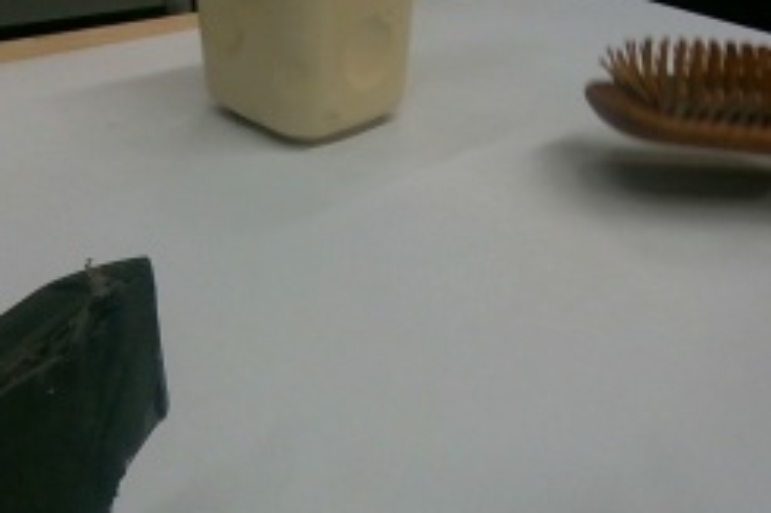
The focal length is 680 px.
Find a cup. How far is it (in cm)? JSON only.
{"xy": [303, 4], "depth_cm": 28.2}
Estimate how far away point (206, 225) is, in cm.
25.8
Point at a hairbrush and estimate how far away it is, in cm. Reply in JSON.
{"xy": [741, 105], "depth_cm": 28.5}
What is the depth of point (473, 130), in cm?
35.9
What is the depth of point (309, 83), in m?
0.302
